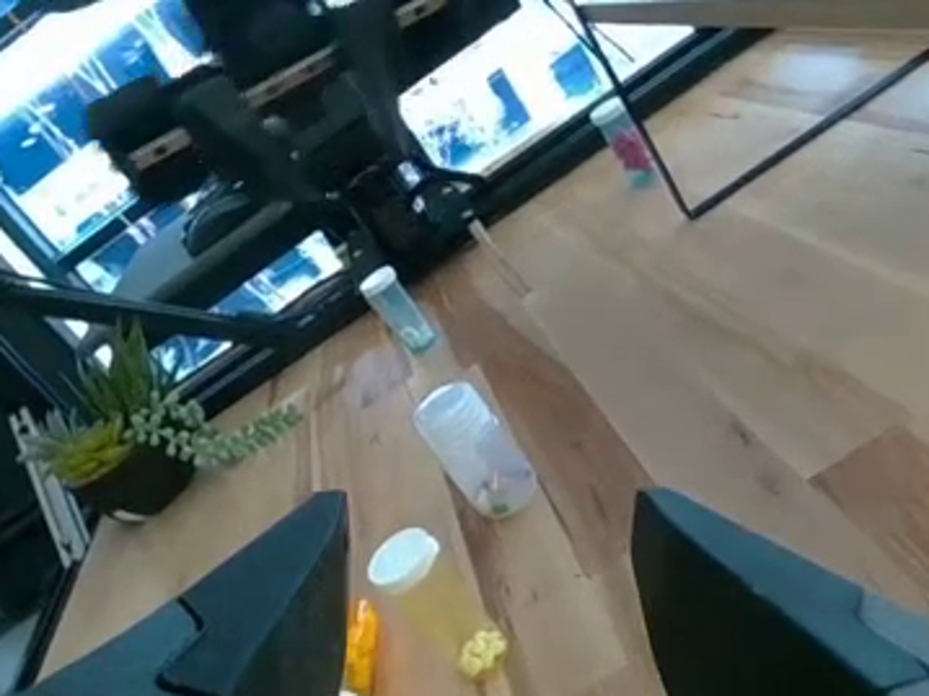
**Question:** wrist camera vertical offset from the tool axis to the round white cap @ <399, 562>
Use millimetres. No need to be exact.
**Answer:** 111 mm down

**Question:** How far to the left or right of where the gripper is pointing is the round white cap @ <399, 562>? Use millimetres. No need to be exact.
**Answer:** 21 mm left

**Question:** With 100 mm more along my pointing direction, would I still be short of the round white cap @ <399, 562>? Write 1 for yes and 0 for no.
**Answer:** 1

